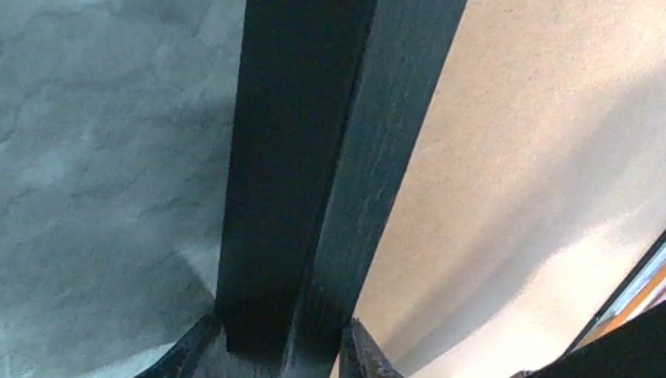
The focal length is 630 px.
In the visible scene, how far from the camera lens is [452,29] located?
0.097m

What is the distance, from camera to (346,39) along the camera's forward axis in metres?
0.088

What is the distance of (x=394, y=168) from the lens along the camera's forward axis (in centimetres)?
10.9

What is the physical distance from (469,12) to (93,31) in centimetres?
8.2

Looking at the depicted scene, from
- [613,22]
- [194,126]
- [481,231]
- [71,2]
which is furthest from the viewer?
[481,231]

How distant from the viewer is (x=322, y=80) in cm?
9.3

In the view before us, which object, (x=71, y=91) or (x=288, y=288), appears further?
(x=288, y=288)

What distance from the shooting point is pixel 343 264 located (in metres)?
0.118

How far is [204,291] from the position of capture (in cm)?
13.8

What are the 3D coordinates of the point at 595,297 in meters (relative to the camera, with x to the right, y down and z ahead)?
(0.184, 0.077, 0.439)

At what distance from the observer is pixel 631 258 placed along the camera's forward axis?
42.8 centimetres

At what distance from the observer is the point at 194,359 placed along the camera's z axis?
104 mm

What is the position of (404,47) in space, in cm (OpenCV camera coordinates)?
(1.0, -2.0, 9.2)

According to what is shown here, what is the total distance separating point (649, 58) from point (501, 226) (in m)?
0.077

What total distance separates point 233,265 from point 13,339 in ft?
0.144

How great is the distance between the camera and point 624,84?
22.9cm

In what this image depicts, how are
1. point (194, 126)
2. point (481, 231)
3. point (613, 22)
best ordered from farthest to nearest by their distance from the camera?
point (481, 231), point (613, 22), point (194, 126)

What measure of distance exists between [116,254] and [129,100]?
0.106ft

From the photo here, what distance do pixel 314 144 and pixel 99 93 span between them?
1.28 inches

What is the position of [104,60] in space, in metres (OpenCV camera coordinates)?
(-0.031, -0.017, 0.086)

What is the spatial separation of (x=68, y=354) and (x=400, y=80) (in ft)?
0.271

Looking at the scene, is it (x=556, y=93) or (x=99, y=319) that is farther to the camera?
(x=556, y=93)

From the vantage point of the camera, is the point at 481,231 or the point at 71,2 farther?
the point at 481,231
